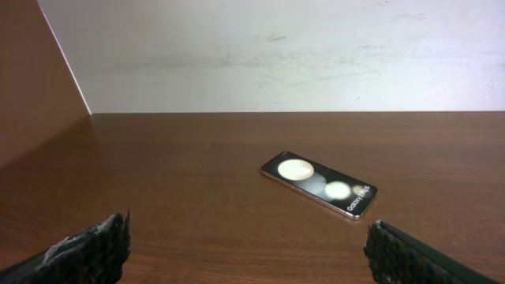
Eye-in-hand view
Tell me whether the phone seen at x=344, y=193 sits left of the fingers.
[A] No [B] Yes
A
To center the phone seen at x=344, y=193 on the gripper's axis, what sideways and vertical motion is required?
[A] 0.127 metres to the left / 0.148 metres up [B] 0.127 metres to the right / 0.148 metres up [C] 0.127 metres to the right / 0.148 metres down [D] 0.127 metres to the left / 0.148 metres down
C
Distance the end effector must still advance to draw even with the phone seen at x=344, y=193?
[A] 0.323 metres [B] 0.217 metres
B
